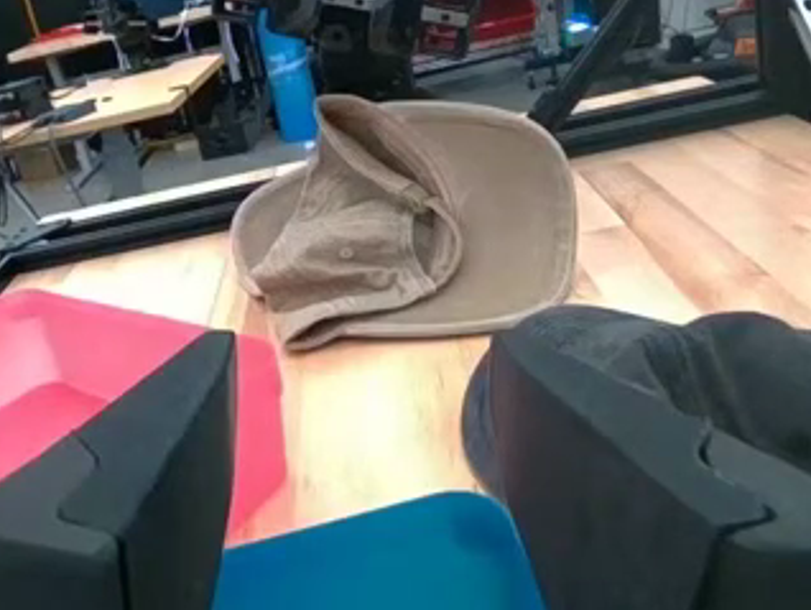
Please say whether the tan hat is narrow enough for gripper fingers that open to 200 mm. yes
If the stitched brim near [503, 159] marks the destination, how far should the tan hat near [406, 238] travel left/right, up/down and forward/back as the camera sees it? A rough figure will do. 62 mm right, then 51 mm up, then 3 mm back
